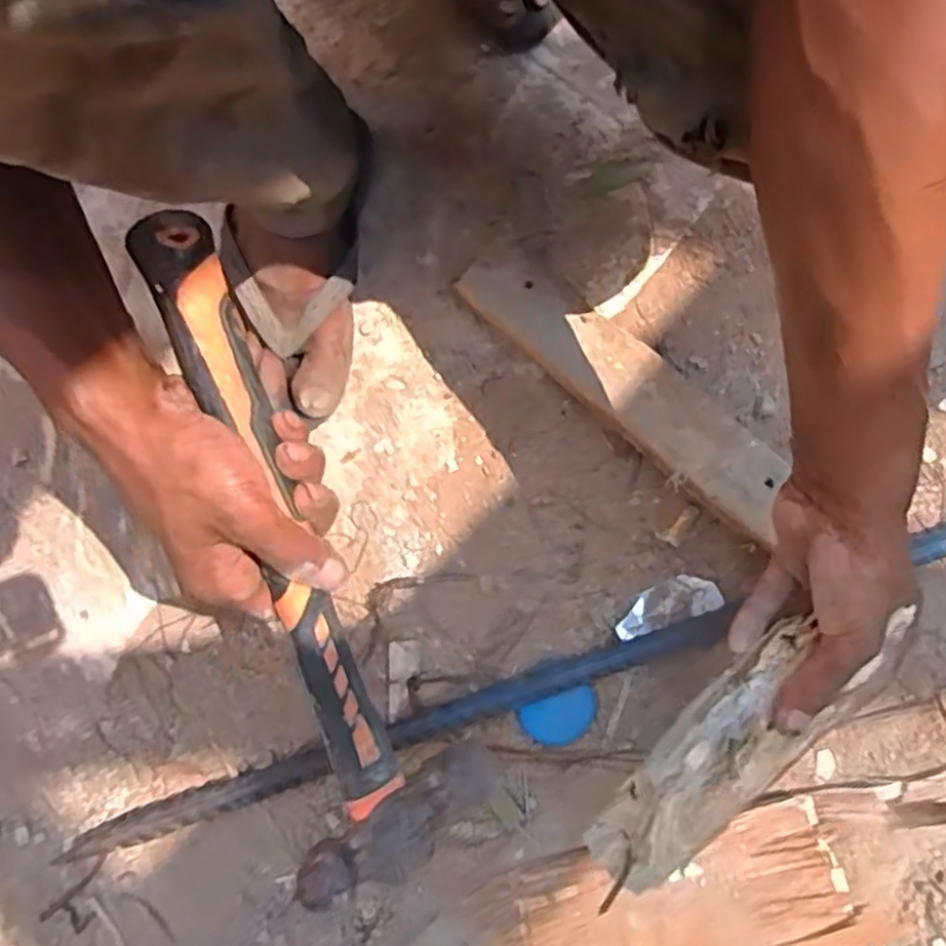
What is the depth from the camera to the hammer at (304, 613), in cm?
38.2
